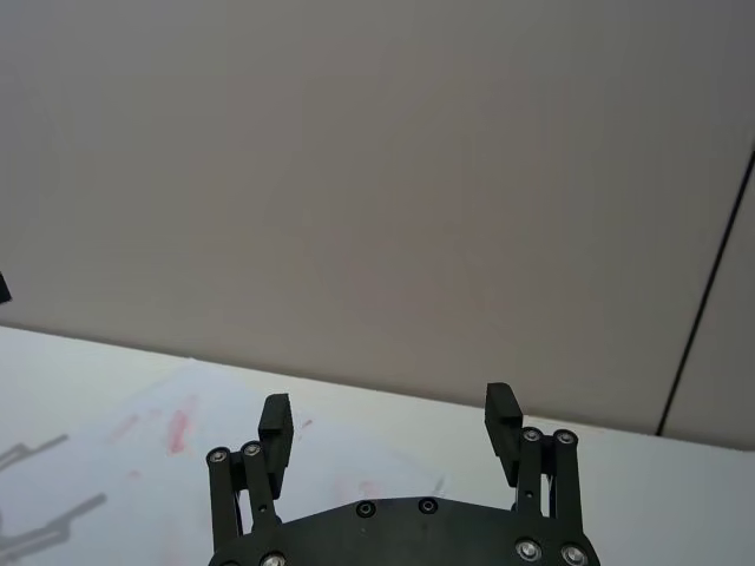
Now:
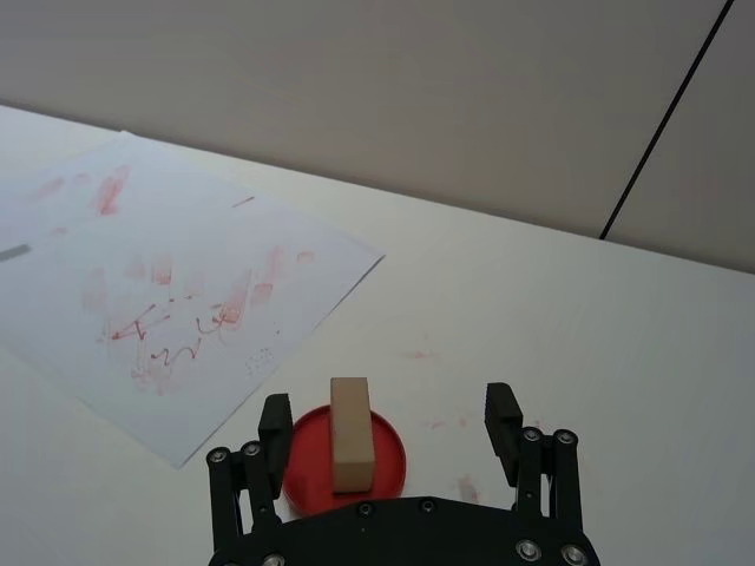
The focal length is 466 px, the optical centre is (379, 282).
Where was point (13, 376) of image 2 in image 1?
out of view
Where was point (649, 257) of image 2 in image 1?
[716, 458]
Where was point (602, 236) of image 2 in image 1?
[658, 432]
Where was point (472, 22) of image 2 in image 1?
[502, 256]
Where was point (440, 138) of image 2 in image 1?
[483, 350]
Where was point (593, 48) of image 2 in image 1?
[615, 269]
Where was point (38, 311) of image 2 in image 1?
out of view
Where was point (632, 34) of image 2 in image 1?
[648, 257]
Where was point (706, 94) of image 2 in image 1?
[729, 300]
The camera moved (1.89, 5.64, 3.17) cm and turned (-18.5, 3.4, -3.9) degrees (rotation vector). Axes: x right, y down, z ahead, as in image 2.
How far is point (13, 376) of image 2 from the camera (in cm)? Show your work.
In image 1: out of view, so can't triangulate
Depth by eye ~ 26.9 cm
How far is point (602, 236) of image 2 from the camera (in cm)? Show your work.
In image 1: (658, 432)
Lens distortion: small
Without the rotation = (658, 432) rotated by (18.5, -3.4, 3.9) degrees = (603, 291)
Parallax in y = 291 - 236 = 55 px
Pixels from centre = 291 - 282 = 9 px
Depth = (focal length * move down - pixels from centre * move ahead) / parallax = (466 * 5.64 - 9 * 3.17) / 55 = (2628.24 - 28.53) / 55 = 2599.71 / 55 = 47.3 cm
